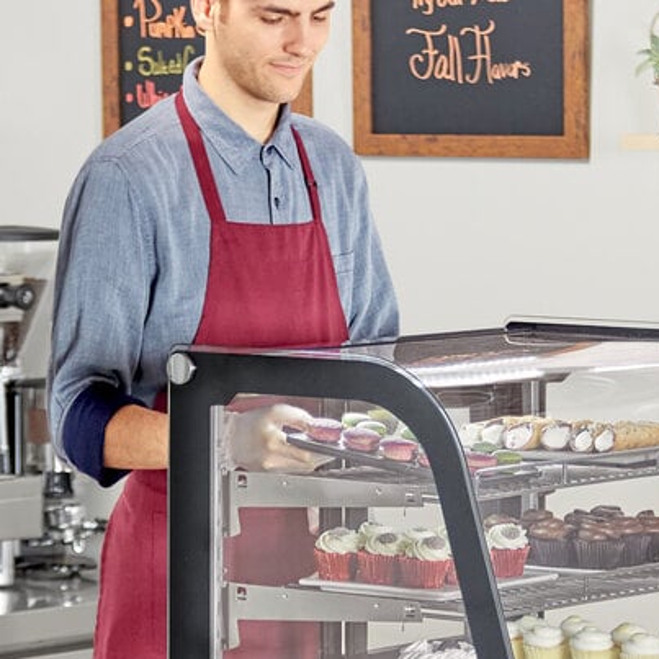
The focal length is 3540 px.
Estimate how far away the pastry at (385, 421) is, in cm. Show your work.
Opposite edges: (372, 408), (401, 435)
Actual size ≈ 5.6 cm
Size in pixels = √((401 − 372)² + (435 − 408)²) = 40 px
Distance from the camera = focal length × actual size ÷ size in pixels = 3540 × 5.6 ÷ 40 = 495.6 cm
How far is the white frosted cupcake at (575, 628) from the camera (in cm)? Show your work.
Opposite edges: (563, 637), (590, 620)
Actual size ≈ 4.6 cm
Size in pixels = √((590 − 563)² + (637 − 620)²) = 32 px
Distance from the camera = focal length × actual size ÷ size in pixels = 3540 × 4.6 ÷ 32 = 508.9 cm
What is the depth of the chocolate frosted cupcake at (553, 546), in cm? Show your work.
Opposite edges: (551, 518), (551, 567)
Actual size ≈ 7.1 cm
Size in pixels = 567 − 518 = 49 px
Distance from the camera = focal length × actual size ÷ size in pixels = 3540 × 7.1 ÷ 49 = 512.9 cm
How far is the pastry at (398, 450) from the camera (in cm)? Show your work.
Opposite edges: (380, 443), (417, 452)
Actual size ≈ 5.4 cm
Size in pixels = √((417 − 380)² + (452 − 443)²) = 38 px
Distance from the camera = focal length × actual size ÷ size in pixels = 3540 × 5.4 ÷ 38 = 503.1 cm
